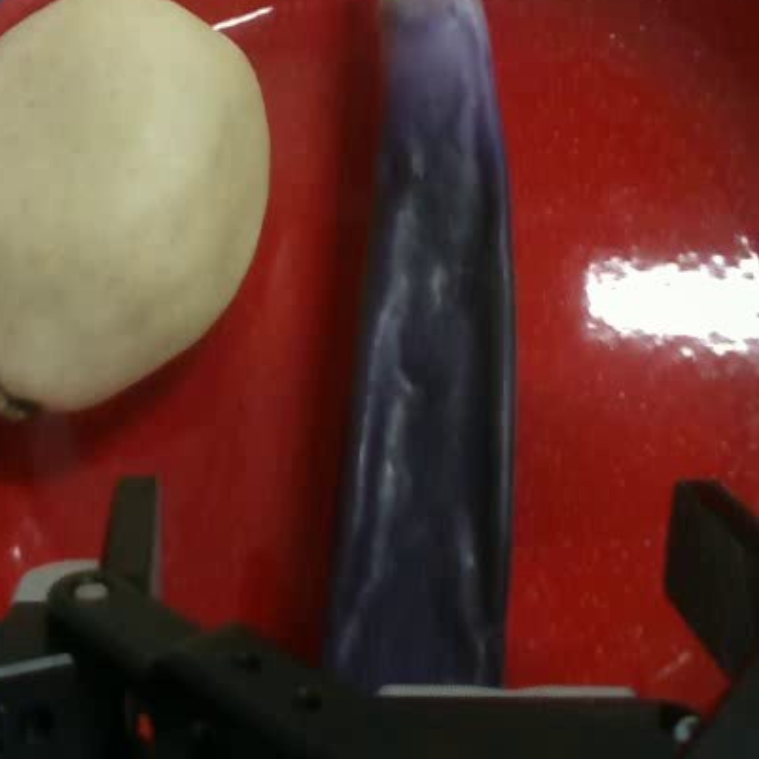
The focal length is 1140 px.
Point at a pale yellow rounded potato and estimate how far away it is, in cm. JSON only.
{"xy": [91, 203], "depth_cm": 22.2}
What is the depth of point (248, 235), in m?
0.251
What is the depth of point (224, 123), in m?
0.235
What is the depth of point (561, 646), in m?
0.242
